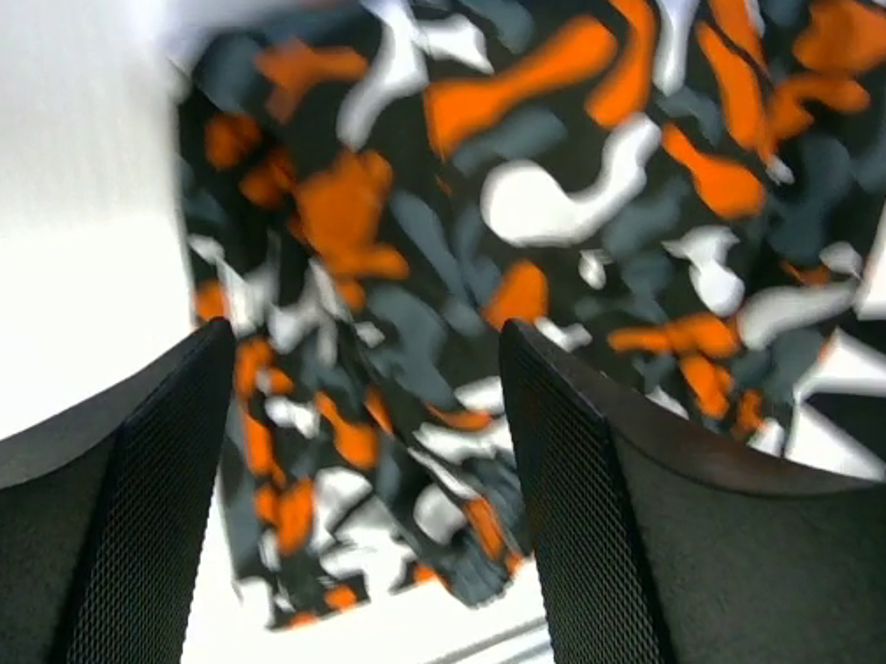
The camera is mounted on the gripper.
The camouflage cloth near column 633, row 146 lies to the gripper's right.
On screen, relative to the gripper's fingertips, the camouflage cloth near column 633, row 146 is higher.
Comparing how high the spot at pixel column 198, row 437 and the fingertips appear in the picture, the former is lower.
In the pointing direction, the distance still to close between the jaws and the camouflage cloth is 84 mm.
